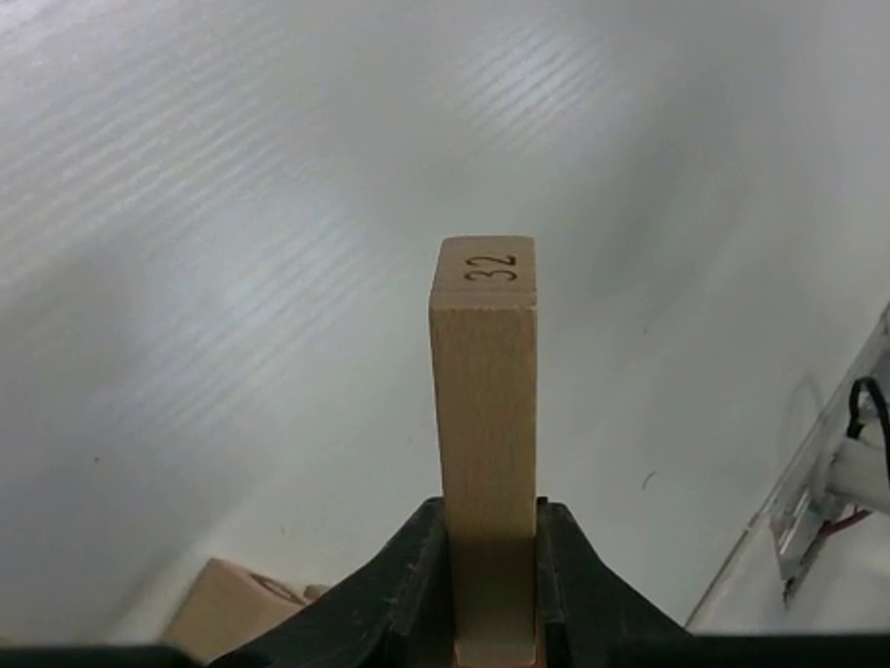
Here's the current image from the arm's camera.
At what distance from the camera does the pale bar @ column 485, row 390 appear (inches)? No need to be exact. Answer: 4 in.
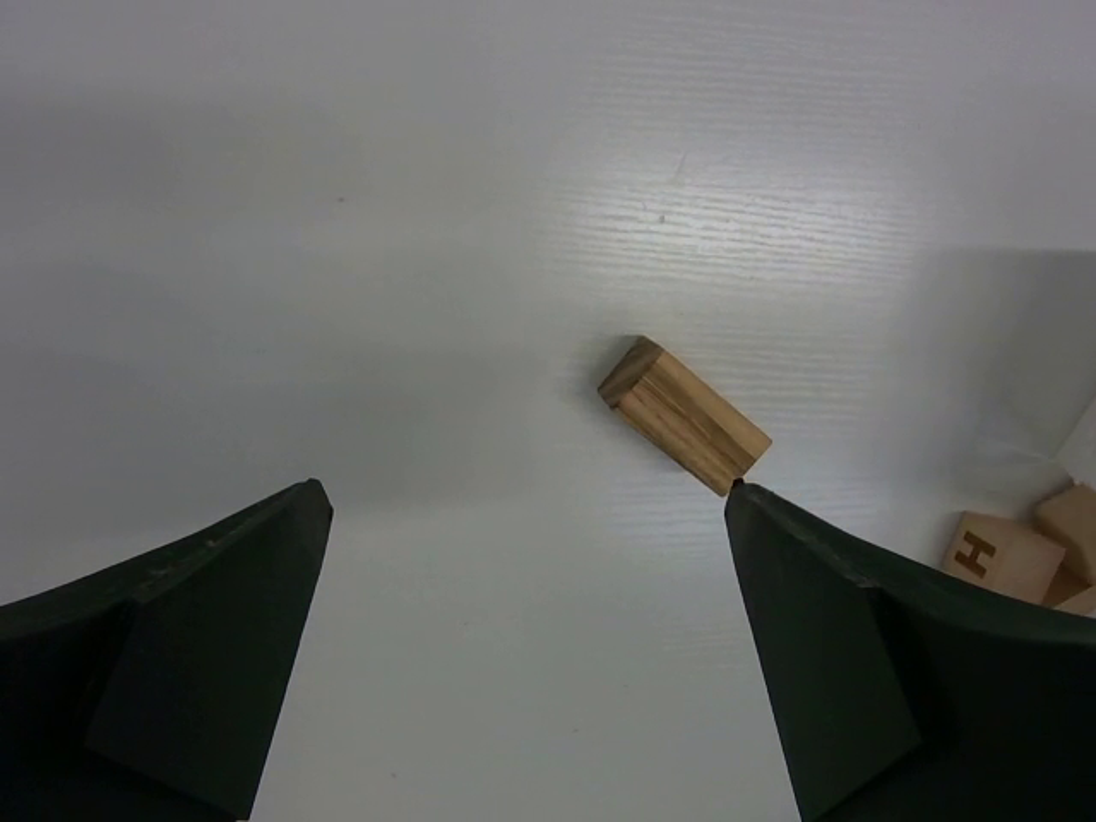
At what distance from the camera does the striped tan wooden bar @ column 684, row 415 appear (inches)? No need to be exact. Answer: 10 in.
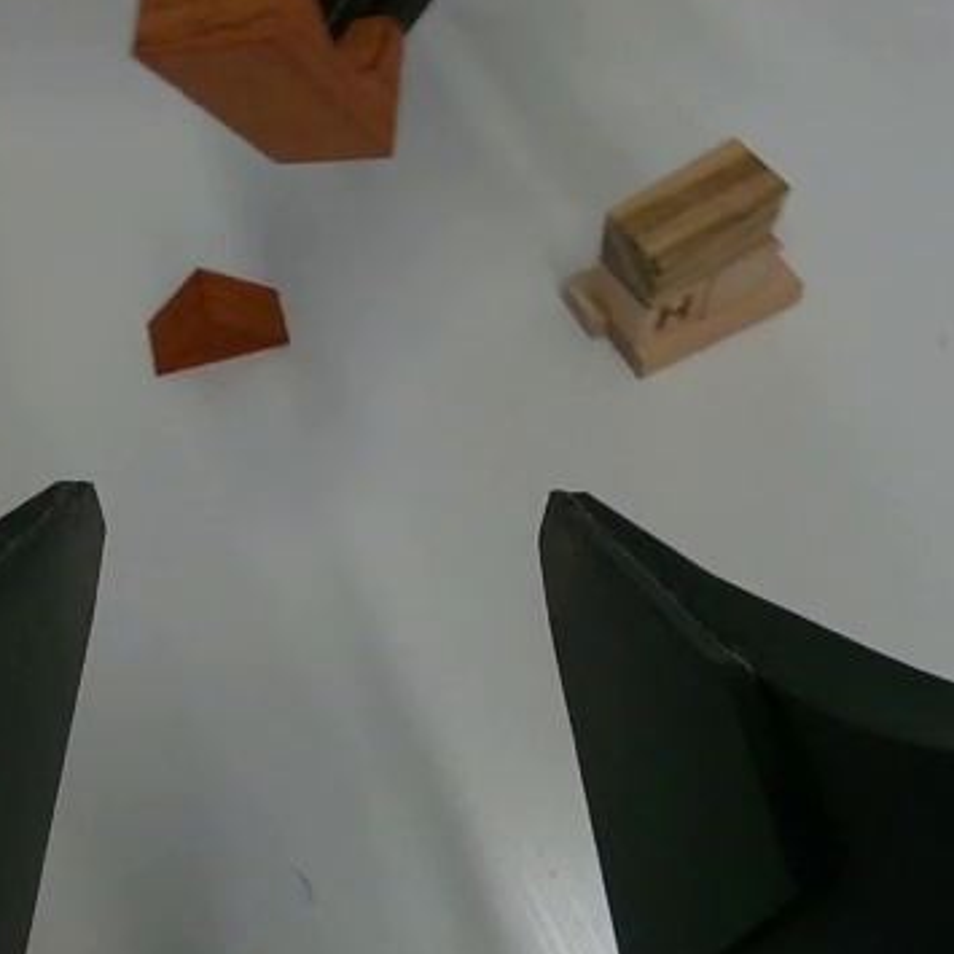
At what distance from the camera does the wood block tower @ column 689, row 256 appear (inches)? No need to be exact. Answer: 14 in.
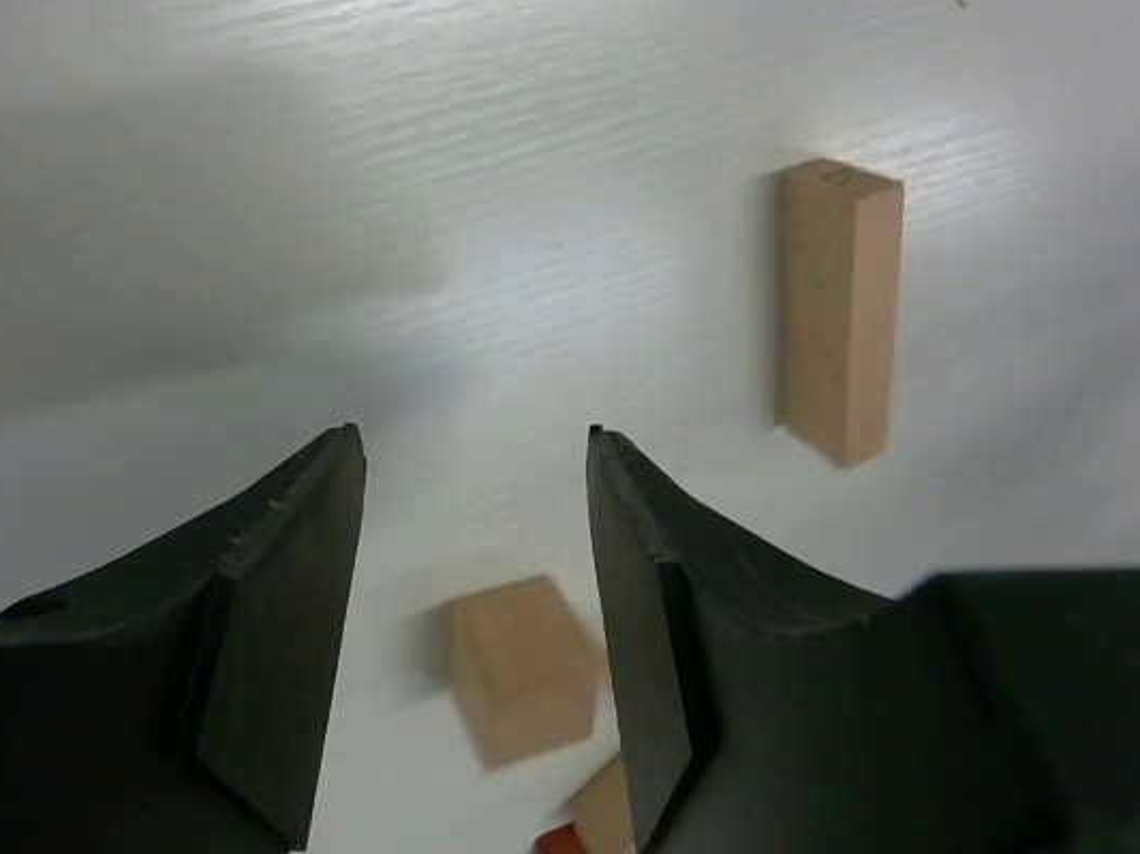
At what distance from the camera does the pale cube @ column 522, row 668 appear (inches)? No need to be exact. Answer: 8 in.
